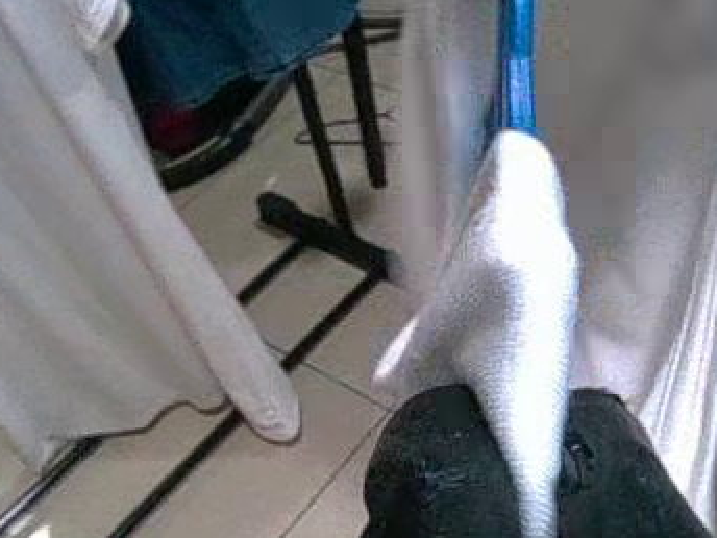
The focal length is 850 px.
Input: is the surface at [572, 474] further away than 10 cm from cam
A. Yes
B. No
Output: B
Input: dist the surface at [332, 378] to the surface at [278, 482]?
A. 15.6 cm
B. 29.7 cm
Output: A
Input: Let me know the depth of the surface at [278, 482].
A. 66.1 cm
B. 100.7 cm
Output: B
